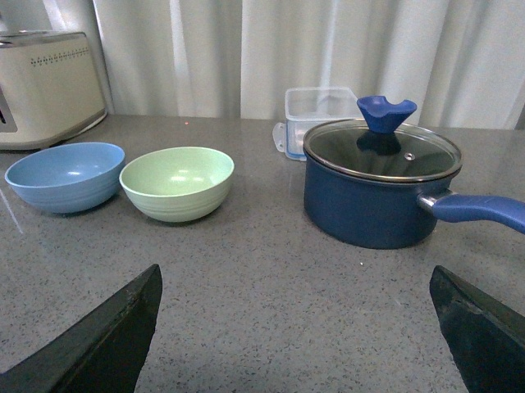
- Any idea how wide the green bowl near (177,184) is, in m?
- 0.123m.
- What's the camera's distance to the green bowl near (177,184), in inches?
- 17.4in.
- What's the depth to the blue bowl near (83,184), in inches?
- 14.4in.
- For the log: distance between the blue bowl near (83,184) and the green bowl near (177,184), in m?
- 0.115m.
